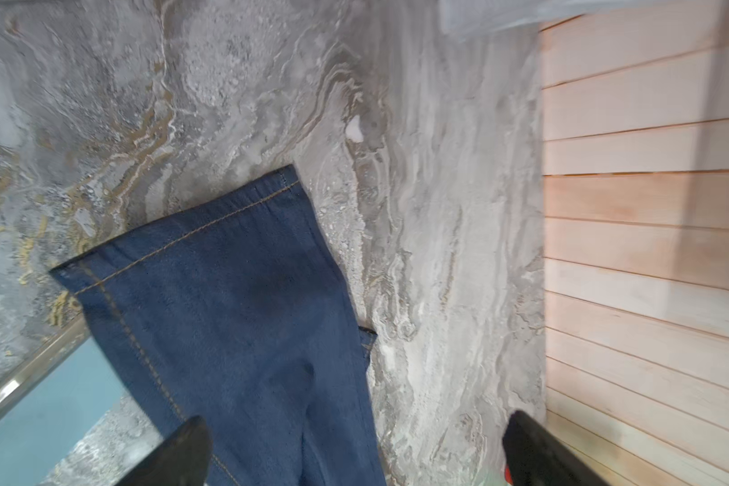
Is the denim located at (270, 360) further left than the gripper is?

Yes

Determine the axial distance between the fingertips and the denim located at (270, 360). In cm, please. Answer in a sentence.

The approach depth from the fingertips to the denim located at (270, 360) is about 11.8cm.

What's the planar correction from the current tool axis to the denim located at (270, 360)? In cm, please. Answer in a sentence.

The in-plane displacement from the gripper axis to the denim located at (270, 360) amounts to 6.9cm to the left and 9.1cm down.

